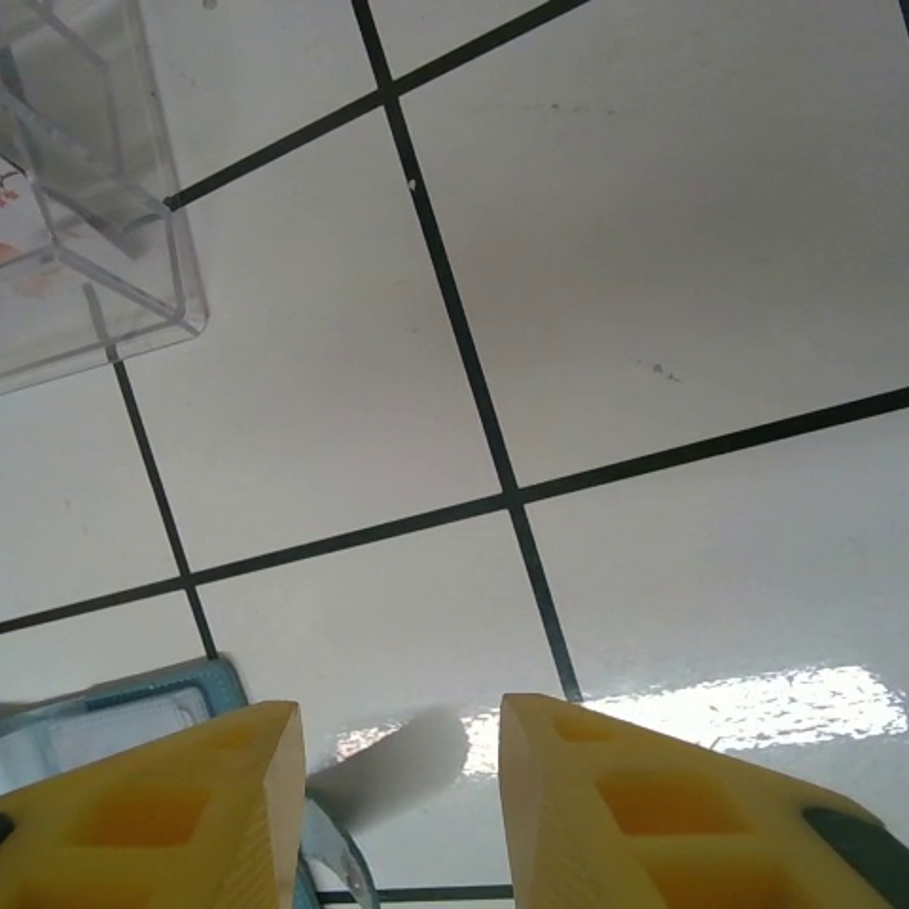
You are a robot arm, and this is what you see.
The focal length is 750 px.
side-to-side offset of the card holder @ (63, 218) from fingertips
Answer in a sentence.
The TCP must translate sideways to align with the card holder @ (63, 218), by 8.5 cm left.
What's the fingertip-to-target distance if the target is the tray @ (122, 322)? Answer in a sentence.
The Euclidean distance from the gripper fingertips to the tray @ (122, 322) is 16.0 cm.
what's the forward distance to the card holder @ (63, 218) from the fingertips along the gripper's pointing direction
Answer in a sentence.
The forward offset of the card holder @ (63, 218) from the gripper's fingertips along the gripper's pointing direction is 13.1 cm.
need the TCP aimed at the card holder @ (63, 218), camera frame up or down? Answer in a sentence.
Judging by the wrist camera, the tool tip reaches alignment with the card holder @ (63, 218) by moving up.
